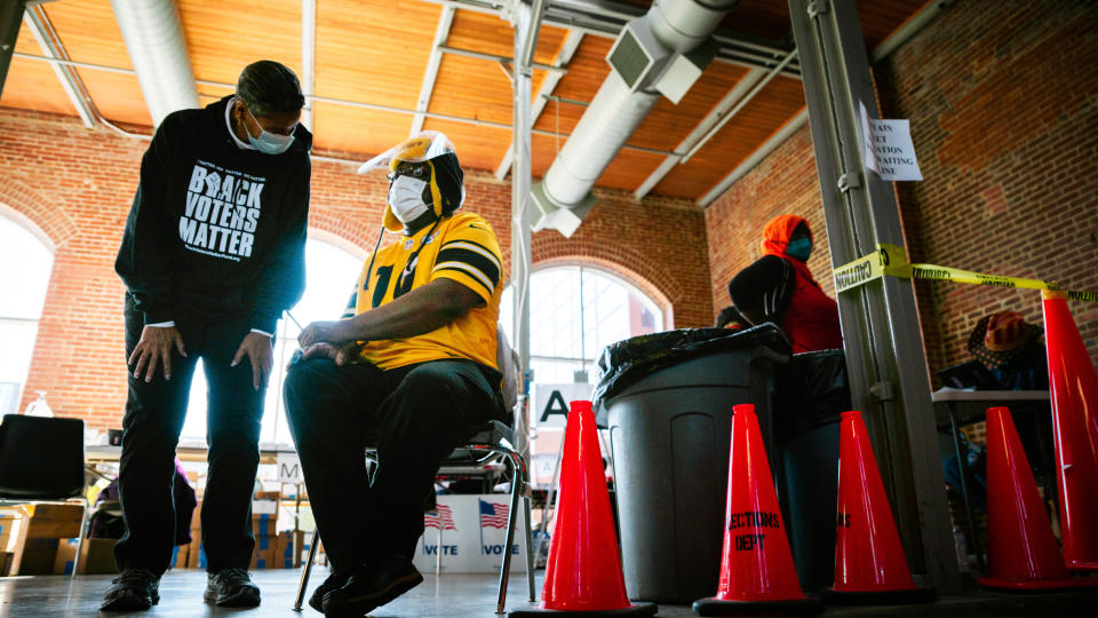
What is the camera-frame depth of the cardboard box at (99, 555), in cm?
479.3
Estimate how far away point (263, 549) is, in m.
6.078
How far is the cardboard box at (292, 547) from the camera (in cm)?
623.4
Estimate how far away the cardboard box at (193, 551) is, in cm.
586.7
